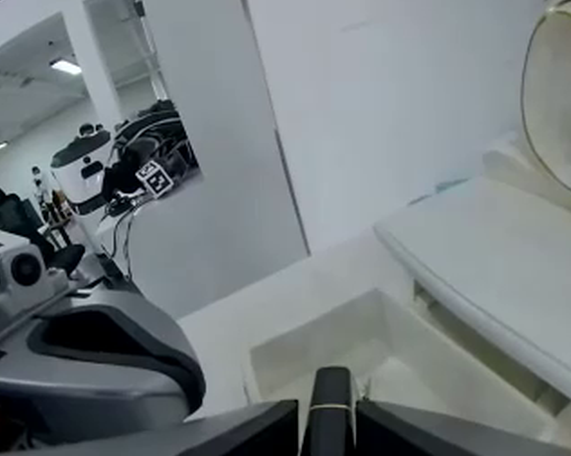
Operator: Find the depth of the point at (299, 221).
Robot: 95.8 centimetres
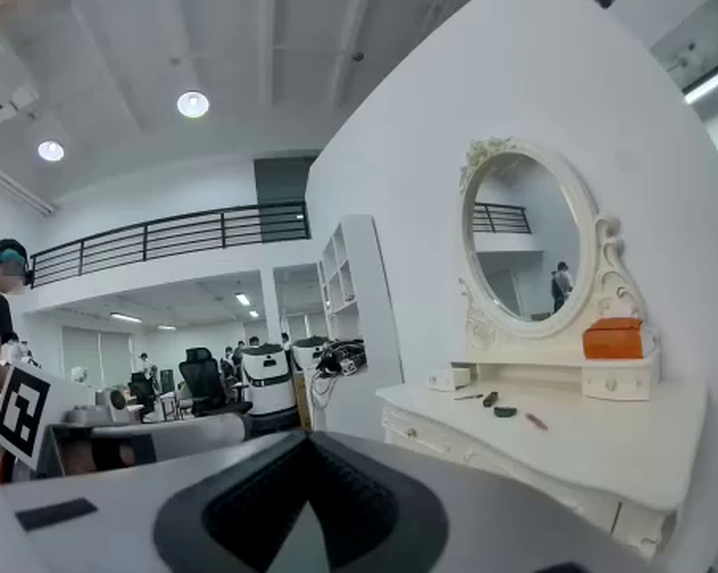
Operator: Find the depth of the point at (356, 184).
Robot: 208.0 centimetres
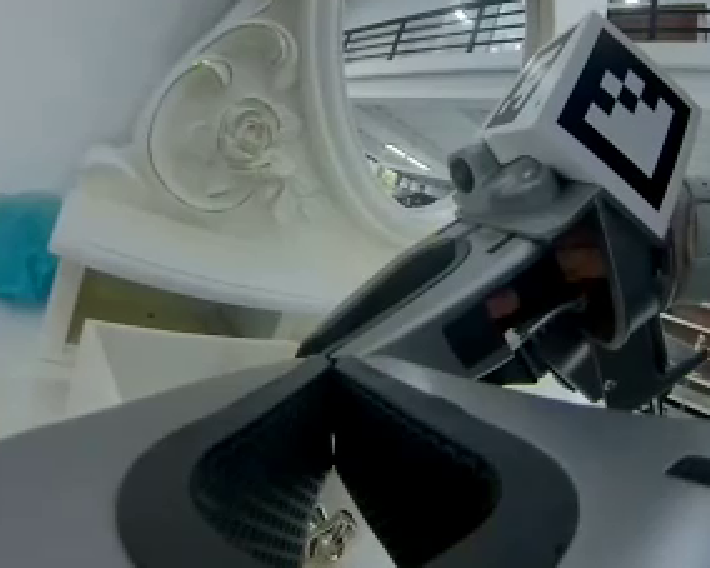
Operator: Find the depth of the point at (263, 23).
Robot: 27.1 centimetres
